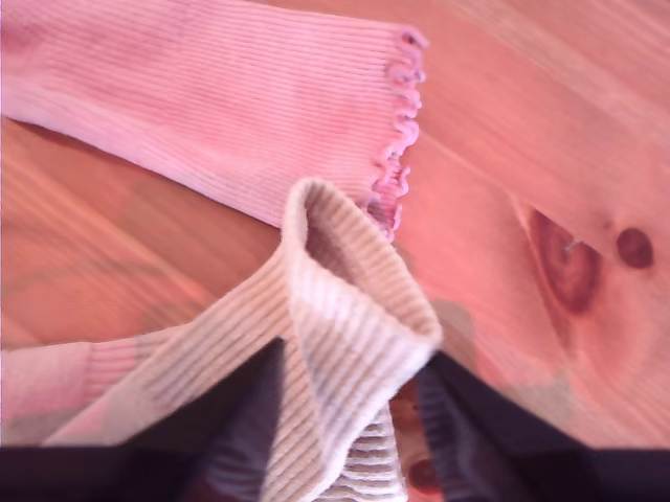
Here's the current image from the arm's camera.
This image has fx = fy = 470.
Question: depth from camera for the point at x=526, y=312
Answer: about 167 millimeters

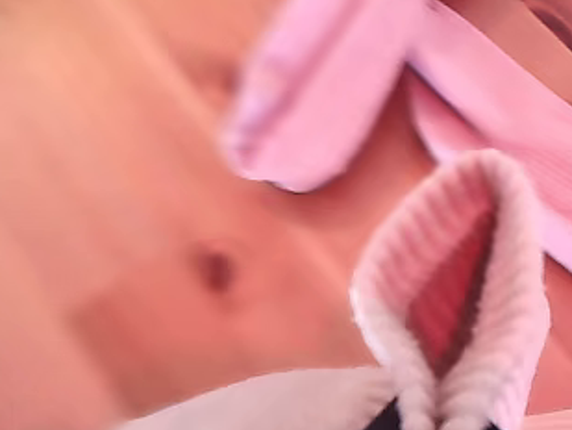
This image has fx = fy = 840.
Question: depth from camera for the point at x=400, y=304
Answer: about 135 millimeters

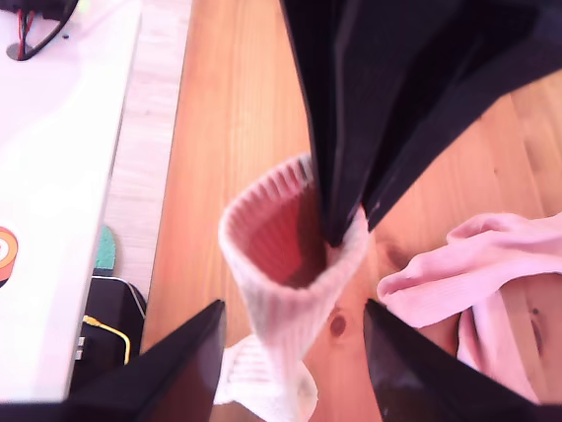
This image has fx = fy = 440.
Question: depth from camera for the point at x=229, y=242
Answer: about 133 millimeters

